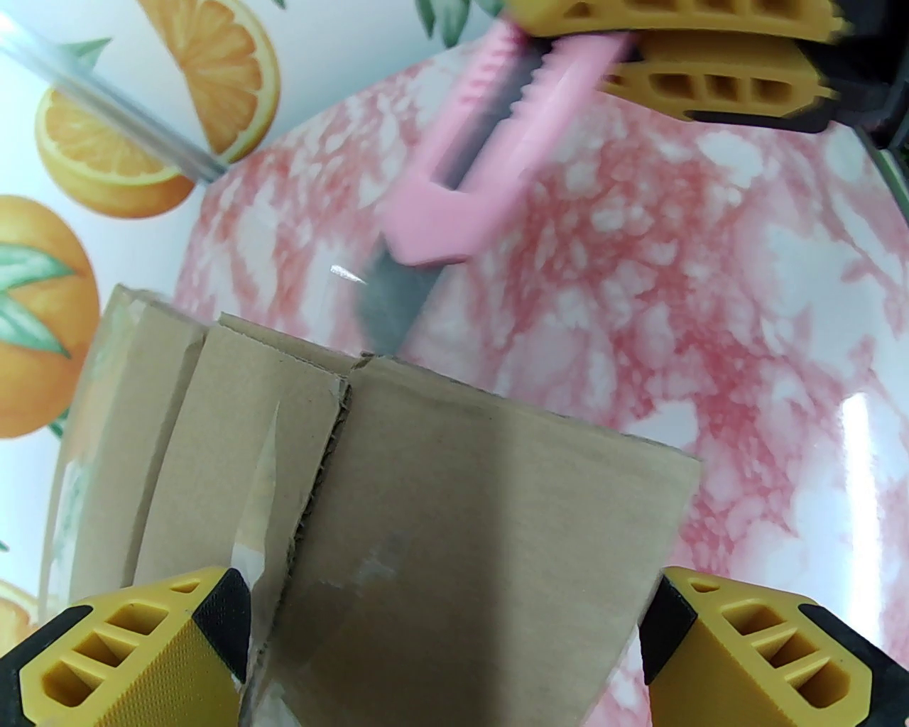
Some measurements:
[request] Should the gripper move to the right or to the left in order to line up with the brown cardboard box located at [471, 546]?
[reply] right
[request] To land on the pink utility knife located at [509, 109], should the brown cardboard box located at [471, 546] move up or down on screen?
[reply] up
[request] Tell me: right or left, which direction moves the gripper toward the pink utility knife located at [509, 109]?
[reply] right
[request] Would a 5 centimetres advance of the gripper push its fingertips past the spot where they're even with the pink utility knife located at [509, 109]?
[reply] yes
